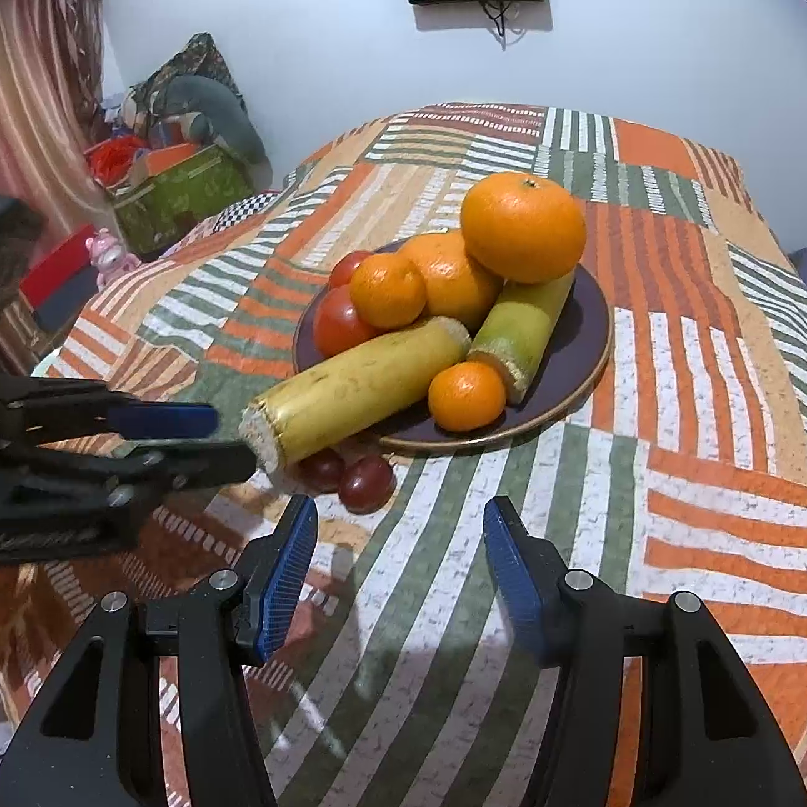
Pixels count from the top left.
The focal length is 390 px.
Q1. To tow the striped patchwork cloth @ (716, 467) toward the nearer side edge of the picture, do you pull it left?
A1. no

Q2. If this photo were mirrored left to right, would the part of the striped patchwork cloth @ (716, 467) end up on the left half?
A2. yes

Q3. If you stood in front of the camera facing into its lens, which hand would be on the side of the dark purple plate @ (581, 345): right or left?
A3. left

